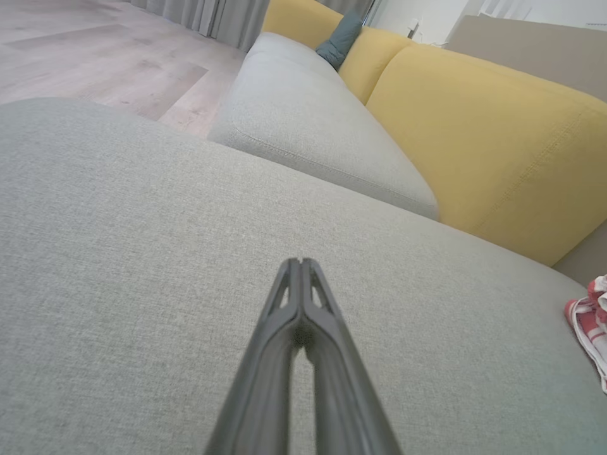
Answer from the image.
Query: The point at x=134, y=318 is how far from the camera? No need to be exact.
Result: Somewhere near 7 in.
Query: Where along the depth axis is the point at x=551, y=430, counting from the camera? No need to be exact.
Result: It's about 10 in away.
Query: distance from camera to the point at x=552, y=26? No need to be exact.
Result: Maybe 42 in.
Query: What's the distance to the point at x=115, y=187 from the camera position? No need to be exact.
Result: Approximately 11 in.
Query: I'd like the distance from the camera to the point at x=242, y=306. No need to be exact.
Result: It's 9 in away.
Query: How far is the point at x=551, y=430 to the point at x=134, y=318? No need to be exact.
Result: Estimated: 13 in.
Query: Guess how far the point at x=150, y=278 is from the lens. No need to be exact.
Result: The depth is 8 in.
